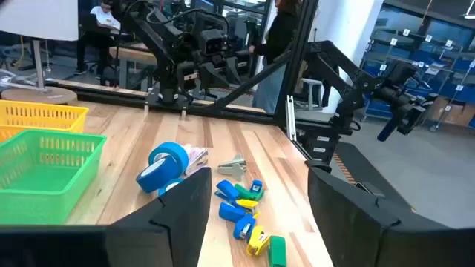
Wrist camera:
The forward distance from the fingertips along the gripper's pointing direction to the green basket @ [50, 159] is 24 cm.
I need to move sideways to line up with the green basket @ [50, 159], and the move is 31 cm to the left.
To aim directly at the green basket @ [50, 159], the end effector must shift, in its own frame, down.
